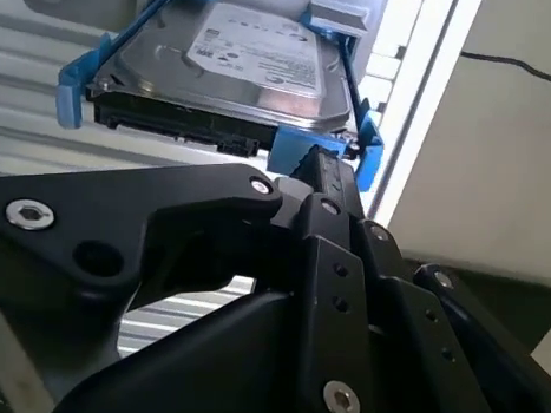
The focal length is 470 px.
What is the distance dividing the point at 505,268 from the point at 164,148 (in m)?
1.516

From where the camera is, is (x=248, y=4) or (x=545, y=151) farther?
(x=545, y=151)

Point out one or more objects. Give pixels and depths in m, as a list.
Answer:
- disk [250,60]: 0.220 m

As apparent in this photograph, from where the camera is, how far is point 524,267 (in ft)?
5.157

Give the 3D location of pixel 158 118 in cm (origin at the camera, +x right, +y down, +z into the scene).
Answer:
(-4.5, -3.4, 18.4)

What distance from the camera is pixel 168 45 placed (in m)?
0.217

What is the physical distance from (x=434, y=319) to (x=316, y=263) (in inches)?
1.07

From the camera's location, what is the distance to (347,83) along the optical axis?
0.229 m

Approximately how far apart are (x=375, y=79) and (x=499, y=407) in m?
0.274

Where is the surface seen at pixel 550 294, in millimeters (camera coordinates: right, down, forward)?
(988, 317, 1612)

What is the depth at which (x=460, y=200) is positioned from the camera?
1.424 m

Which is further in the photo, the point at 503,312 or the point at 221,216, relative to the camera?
the point at 503,312

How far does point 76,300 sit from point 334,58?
214 mm

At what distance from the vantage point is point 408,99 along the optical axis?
1.101 feet

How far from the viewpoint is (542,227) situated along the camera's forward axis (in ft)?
4.870

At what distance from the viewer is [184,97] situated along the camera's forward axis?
7.27 inches

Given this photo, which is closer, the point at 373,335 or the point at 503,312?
the point at 373,335

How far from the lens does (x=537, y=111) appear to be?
1267mm
